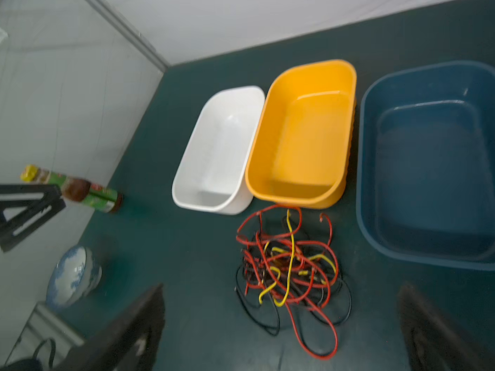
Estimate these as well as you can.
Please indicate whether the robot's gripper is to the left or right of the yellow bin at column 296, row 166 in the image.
left
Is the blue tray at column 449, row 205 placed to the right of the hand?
yes
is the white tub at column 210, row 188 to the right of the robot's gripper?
no
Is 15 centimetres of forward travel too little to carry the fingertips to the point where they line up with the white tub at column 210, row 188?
yes
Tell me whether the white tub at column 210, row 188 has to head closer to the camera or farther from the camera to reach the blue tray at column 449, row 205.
closer
